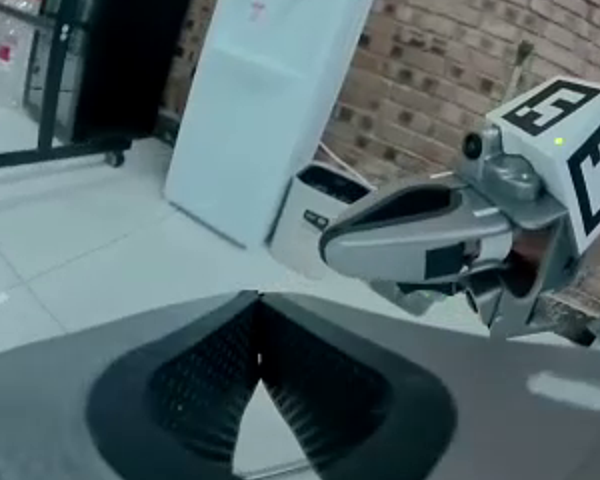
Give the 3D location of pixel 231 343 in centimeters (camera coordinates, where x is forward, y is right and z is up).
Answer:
(10.0, -2.2, -3.4)

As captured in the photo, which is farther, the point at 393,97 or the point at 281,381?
the point at 393,97

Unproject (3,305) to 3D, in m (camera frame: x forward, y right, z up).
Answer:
(0.351, -0.440, -0.135)

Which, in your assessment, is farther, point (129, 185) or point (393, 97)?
point (393, 97)

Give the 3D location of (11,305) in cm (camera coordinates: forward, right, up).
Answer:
(35.9, -43.0, -13.4)

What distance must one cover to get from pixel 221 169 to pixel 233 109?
0.482 ft

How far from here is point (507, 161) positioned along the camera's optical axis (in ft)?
0.55

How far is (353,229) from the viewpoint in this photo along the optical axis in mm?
179

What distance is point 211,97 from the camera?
24.13 inches

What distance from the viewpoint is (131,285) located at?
0.52m

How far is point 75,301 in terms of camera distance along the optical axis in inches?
17.06

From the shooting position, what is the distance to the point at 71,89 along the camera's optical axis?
0.68 metres

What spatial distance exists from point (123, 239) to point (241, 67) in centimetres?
46.3

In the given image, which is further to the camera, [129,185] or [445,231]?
[129,185]

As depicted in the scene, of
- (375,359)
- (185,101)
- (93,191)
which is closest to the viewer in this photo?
(375,359)

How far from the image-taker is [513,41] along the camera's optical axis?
2.247 feet

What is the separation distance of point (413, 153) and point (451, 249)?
83.8cm

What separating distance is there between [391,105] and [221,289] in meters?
0.72

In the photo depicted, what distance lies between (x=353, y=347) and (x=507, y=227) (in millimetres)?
128

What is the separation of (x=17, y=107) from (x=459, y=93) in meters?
1.59

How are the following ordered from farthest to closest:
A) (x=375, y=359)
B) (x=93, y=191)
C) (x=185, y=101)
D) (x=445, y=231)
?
(x=185, y=101) → (x=93, y=191) → (x=445, y=231) → (x=375, y=359)

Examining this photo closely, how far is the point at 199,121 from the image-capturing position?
25.41 inches

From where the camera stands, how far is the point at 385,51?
795mm
